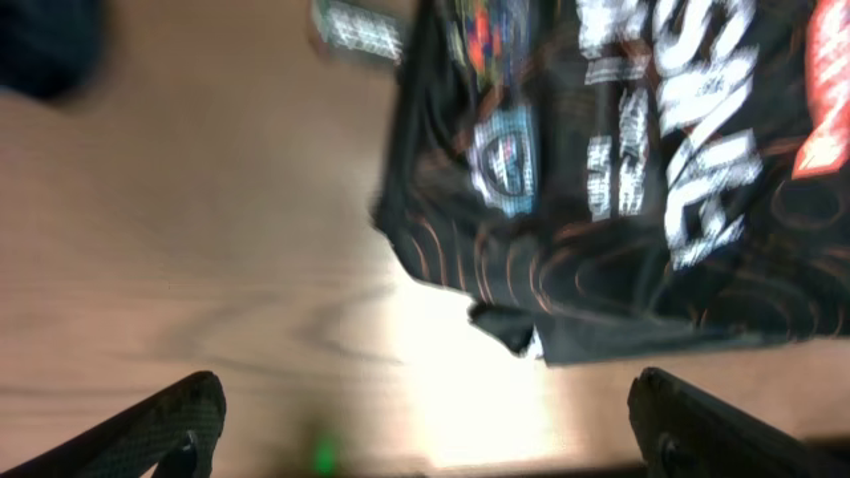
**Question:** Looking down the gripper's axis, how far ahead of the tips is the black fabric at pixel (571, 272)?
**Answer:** Roughly 15.8 centimeters.

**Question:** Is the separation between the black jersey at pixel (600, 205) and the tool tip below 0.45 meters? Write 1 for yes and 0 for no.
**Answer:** 1

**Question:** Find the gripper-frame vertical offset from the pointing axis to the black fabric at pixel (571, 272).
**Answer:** Go 6.2 centimeters down.

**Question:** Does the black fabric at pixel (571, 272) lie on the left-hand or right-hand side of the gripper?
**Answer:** Easy: right.

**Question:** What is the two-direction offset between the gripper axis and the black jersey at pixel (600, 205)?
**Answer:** It's 10.1 centimeters right and 2.0 centimeters down in the gripper's frame.

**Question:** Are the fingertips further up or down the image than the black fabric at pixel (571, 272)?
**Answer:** The fingertips are further down in the image.

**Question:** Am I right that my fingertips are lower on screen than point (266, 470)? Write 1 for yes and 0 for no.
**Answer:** 0.

